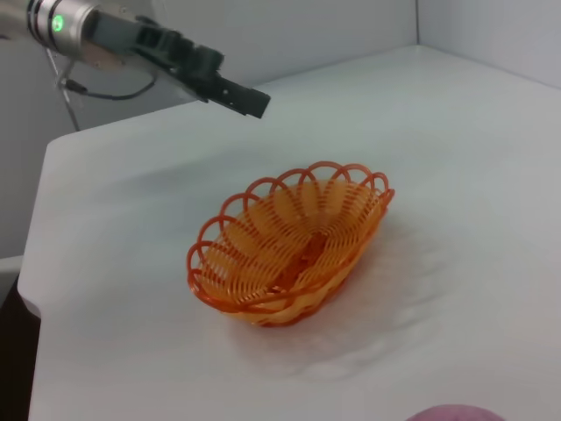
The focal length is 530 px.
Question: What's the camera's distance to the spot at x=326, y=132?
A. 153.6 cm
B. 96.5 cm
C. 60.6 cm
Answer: C

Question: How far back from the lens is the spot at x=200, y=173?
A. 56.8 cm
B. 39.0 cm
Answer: A

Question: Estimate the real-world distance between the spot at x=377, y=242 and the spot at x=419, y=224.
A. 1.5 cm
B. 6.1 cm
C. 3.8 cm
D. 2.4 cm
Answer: C

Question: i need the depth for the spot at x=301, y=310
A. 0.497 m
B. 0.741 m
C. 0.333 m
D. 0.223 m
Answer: C

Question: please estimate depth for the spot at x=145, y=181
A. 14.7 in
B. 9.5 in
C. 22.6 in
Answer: C

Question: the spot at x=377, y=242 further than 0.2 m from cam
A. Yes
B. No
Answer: A

